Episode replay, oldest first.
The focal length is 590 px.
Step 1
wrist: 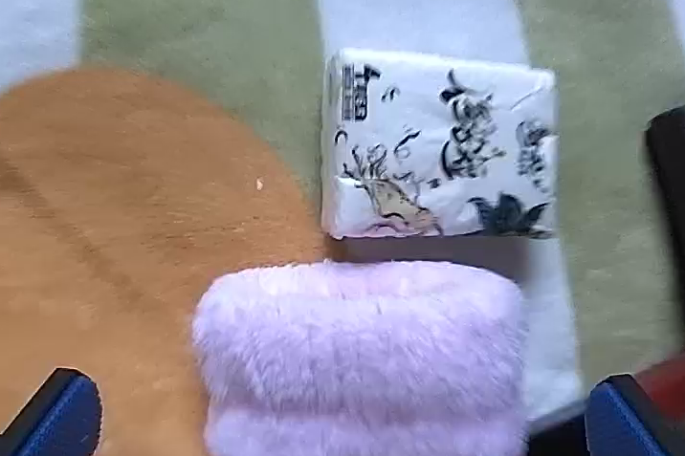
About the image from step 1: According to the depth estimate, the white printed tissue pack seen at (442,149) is 0.14 m from the camera.
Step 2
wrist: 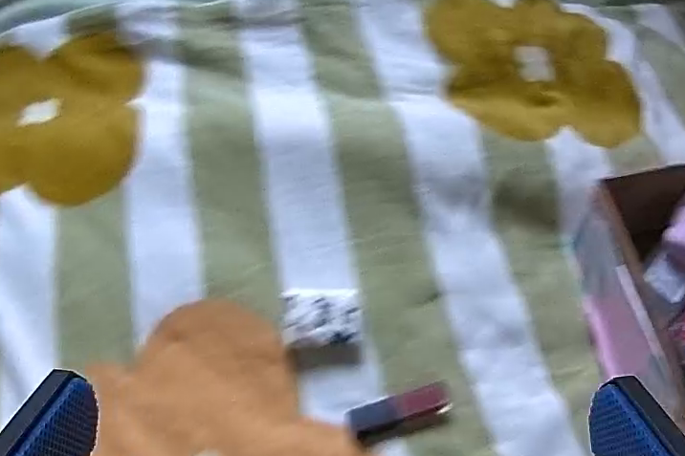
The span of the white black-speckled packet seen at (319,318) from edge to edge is 0.07 m.
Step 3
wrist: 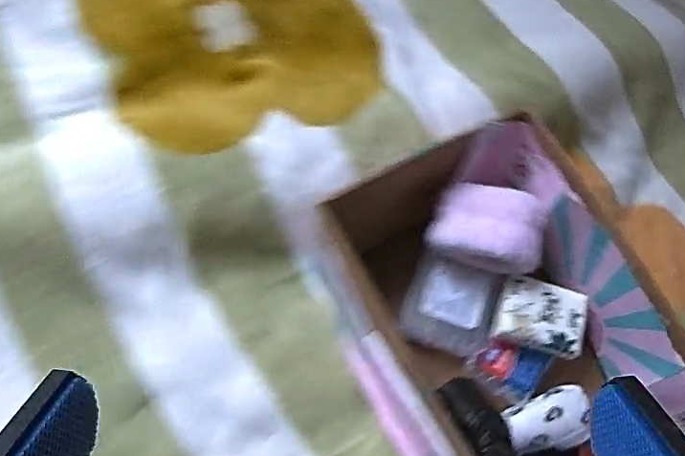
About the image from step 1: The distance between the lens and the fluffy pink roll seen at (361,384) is 0.12 m.
